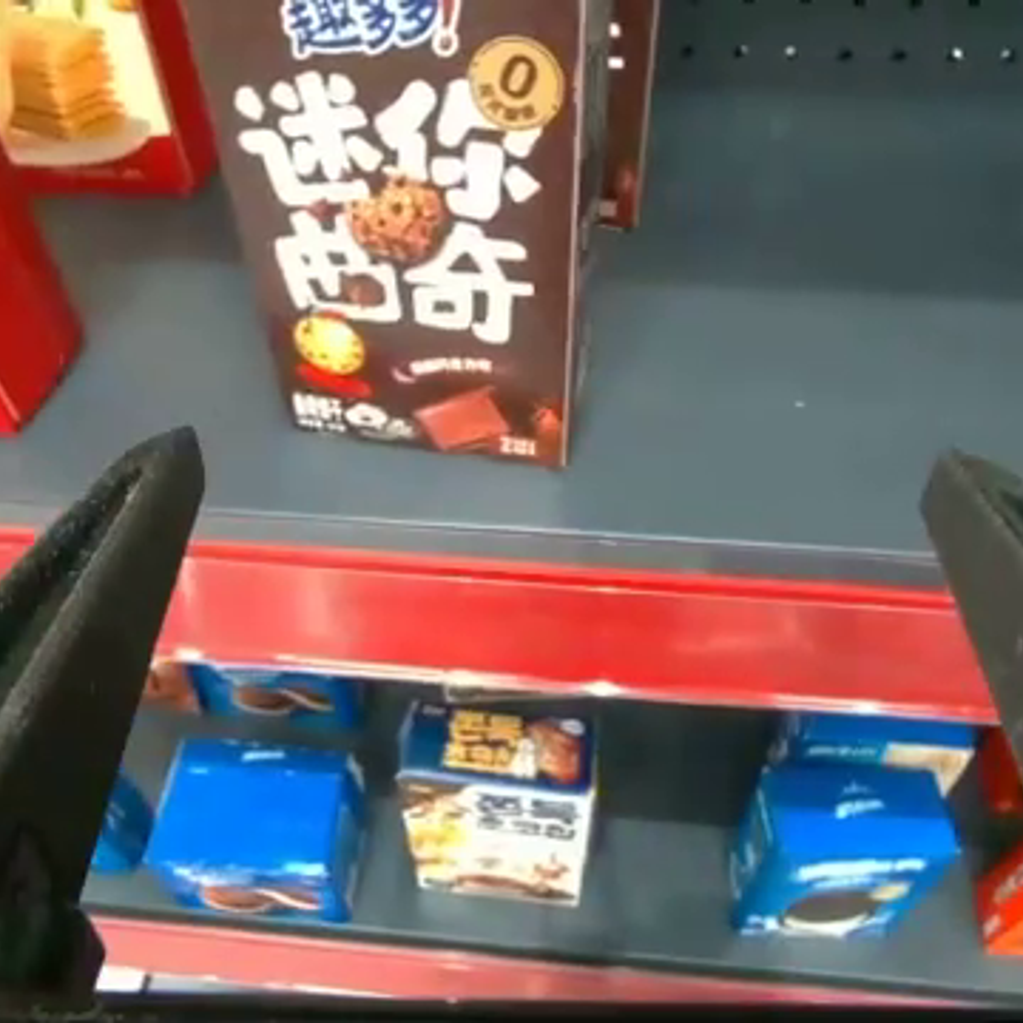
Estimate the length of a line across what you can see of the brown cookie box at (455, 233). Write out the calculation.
Physical span ≈ 8.5 cm
Edge pixels: (240, 233), (586, 233)
Apparent span = 586 − 240 = 346 px
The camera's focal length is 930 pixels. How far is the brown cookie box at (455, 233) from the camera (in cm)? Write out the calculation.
Depth = focal length × physical span ÷ apparent span = 930 × 8.5 ÷ 346 = 22.8 cm
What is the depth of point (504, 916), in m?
0.56
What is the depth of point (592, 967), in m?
0.54
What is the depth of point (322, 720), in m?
0.62
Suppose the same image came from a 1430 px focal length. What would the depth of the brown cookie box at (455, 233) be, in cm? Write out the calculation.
Depth = focal length × physical span ÷ apparent span = 1430 × 8.5 ÷ 346 = 35.1 cm
